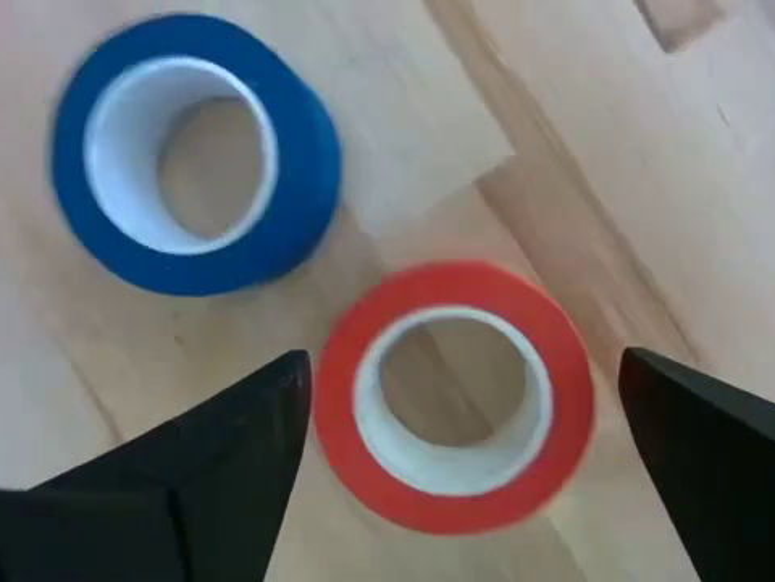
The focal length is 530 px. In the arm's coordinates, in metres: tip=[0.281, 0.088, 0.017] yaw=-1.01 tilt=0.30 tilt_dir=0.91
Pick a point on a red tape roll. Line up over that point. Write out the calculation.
Red tape roll: pixel (444, 490)
Where the gripper would land: (482, 350)
Gap right in the picture ≈ -0.007 m
Gap up in the picture ≈ -0.023 m
Picture right, in the arm's axes = (cos(yaw), sin(yaw)) = (cos(-1.01), sin(-1.01)) = (0.532, -0.847)
Picture up, in the arm's axes = (-sin(yaw), cos(yaw)) = (0.847, 0.532)
Move = gap right × picture right + gap up × picture up = -0.007 × (0.532, -0.847) + (-0.023) × (0.847, 0.532) = (-0.023, -0.006) m
New position = tip + move = (0.281, 0.088) + (-0.023, -0.006) = (0.258, 0.082) m
Distance to move = √((-0.023)² + (-0.006)²) = 0.024 m
Lined up before the move (within 0.02 m)? 0.024 ≥ 0.02, so no
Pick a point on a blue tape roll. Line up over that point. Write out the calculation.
Blue tape roll: pixel (194, 39)
Where the gripper would land: (482, 350)
Gap right in the picture ≈ -0.060 m
Gap up in the picture ≈ 0.071 m
Picture right, in the arm's axes = (cos(yaw), sin(yaw)) = (cos(-1.01), sin(-1.01)) = (0.532, -0.847)
Picture up, in the arm's axes = (-sin(yaw), cos(yaw)) = (0.847, 0.532)
Move = gap right × picture right + gap up × picture up = -0.060 × (0.532, -0.847) + 0.071 × (0.847, 0.532) = (0.028, 0.089) m
New position = tip + move = (0.281, 0.088) + (0.028, 0.089) = (0.309, 0.177) m
Distance to move = √(0.028² + 0.089²) = 0.093 m
Lined up before the move (within 0.02 m)? 0.093 ≥ 0.02, so no
